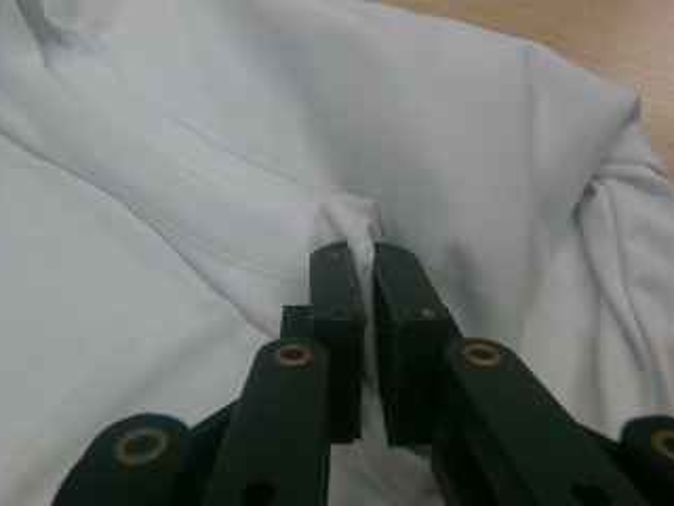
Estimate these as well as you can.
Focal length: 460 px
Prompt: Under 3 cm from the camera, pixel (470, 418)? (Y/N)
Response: N

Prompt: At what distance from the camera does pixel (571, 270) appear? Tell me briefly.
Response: Pixel (571, 270) sits 9.4 cm from the camera.

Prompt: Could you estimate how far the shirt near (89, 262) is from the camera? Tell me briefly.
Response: Along the camera's viewing axis, the shirt near (89, 262) is 11.2 cm out.

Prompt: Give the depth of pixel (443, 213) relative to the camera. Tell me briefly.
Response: The estimated depth of pixel (443, 213) from the camera is 9.5 cm.

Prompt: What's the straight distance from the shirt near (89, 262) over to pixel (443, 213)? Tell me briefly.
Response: A straight line from the shirt near (89, 262) to pixel (443, 213) would be 8.6 cm long.

